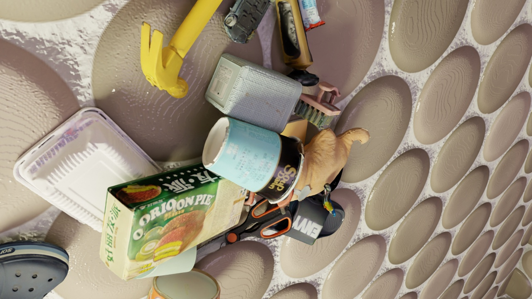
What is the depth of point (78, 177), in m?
0.50
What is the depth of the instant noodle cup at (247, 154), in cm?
55.8
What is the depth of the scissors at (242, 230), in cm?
74.1
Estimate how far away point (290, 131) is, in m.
0.71
